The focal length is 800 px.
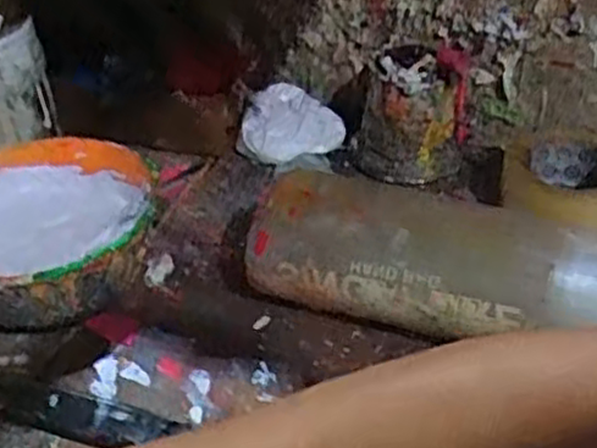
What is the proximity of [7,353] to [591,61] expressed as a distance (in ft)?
1.776

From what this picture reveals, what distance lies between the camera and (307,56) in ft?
2.571

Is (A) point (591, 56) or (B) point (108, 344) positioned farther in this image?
(A) point (591, 56)

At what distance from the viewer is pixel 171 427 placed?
1.745ft

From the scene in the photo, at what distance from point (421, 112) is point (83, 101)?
30.8 cm

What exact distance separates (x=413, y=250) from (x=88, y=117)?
365 millimetres

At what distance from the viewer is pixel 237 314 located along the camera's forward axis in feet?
1.990

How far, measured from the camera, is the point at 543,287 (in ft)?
1.709

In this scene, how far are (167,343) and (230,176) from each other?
0.202 m

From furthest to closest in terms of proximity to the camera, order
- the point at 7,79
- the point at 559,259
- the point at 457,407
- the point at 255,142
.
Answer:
the point at 255,142 → the point at 7,79 → the point at 559,259 → the point at 457,407

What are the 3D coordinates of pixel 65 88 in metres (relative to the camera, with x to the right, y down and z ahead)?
(-0.211, -0.122, 0.749)

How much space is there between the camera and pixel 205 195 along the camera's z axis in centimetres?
72.4

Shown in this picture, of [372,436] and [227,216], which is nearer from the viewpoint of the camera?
[372,436]

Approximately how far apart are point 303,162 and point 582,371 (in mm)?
487

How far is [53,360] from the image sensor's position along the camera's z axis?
573 mm

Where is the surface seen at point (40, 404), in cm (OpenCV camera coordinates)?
(-17.5, 12.4, 54.8)

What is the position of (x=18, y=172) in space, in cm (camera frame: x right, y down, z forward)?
(-21.8, -3.9, 64.2)

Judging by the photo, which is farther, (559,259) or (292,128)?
(292,128)

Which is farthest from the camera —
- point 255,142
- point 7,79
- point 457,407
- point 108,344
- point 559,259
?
point 255,142

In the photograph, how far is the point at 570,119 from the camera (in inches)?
29.40

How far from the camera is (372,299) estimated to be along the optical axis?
55.4 centimetres

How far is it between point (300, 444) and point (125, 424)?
0.890 ft

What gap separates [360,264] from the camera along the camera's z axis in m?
0.551
